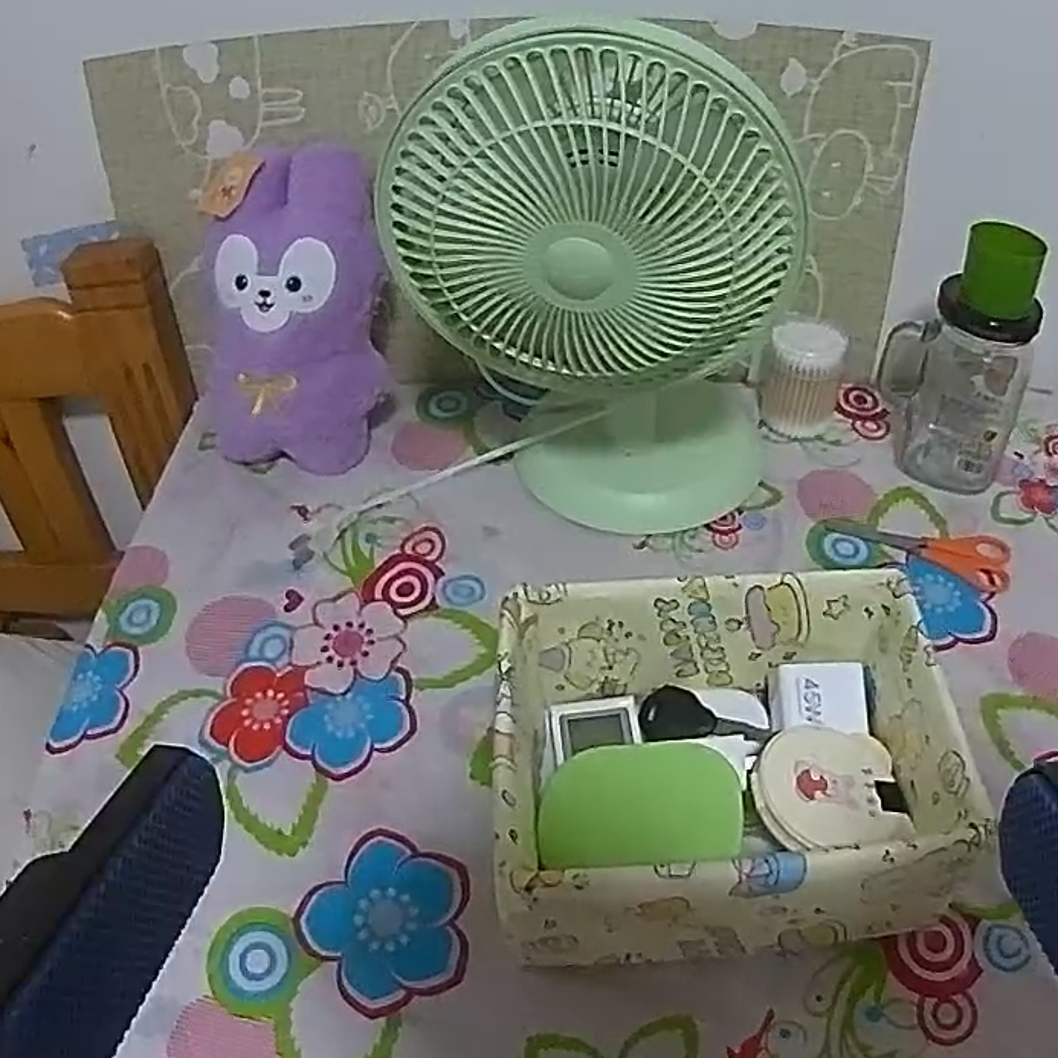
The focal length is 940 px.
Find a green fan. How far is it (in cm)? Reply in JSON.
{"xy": [590, 200], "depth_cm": 41.6}
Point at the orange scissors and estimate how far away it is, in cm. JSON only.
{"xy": [979, 559], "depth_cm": 59.0}
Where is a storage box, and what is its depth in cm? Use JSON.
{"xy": [573, 641], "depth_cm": 45.5}
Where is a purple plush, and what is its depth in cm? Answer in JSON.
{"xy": [301, 373], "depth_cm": 60.6}
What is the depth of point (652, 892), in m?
0.32
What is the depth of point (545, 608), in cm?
44.0
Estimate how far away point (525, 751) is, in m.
0.40
